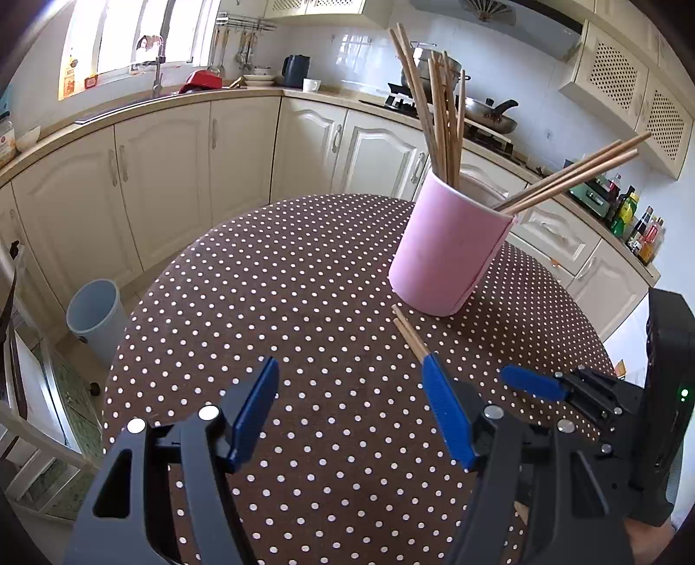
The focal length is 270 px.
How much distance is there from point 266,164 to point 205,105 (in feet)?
2.05

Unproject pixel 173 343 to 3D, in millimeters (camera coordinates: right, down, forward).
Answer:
(-141, 43, 178)

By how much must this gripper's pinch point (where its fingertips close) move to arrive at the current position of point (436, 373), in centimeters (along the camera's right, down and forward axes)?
(3.5, -0.1, -3.0)

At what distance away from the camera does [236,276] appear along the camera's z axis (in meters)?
0.25

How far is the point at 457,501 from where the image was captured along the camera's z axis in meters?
0.14

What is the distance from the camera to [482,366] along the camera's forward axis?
0.23m

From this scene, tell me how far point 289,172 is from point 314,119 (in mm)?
389

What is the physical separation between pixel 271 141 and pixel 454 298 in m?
1.58

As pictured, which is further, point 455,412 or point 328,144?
point 328,144

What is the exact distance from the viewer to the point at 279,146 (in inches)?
56.26

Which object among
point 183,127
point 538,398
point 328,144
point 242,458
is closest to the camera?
point 242,458

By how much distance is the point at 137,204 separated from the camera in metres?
0.87

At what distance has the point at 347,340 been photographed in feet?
0.73

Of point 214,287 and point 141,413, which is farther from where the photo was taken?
point 214,287

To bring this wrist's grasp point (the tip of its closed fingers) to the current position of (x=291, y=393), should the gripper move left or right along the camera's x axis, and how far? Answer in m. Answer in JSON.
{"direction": "left", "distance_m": 0.042}

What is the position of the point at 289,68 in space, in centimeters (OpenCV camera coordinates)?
(-43.2, -157.0, 137.2)

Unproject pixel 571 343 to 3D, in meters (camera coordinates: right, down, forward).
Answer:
(0.329, 0.080, 0.290)

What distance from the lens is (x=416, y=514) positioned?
0.13 metres

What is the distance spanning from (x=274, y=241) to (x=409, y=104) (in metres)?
1.29

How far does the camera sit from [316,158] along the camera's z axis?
1.36 meters

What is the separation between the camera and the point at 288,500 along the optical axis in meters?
0.12

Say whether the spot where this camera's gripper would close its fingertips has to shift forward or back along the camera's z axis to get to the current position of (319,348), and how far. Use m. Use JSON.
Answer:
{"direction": "forward", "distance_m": 0.082}

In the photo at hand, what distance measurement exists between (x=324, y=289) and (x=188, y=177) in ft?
4.10

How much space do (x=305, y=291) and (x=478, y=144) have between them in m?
1.05

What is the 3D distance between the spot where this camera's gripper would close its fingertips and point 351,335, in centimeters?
9.9

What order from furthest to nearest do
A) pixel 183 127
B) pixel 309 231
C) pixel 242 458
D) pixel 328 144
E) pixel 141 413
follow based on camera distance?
pixel 328 144 → pixel 183 127 → pixel 309 231 → pixel 141 413 → pixel 242 458

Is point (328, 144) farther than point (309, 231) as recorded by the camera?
Yes
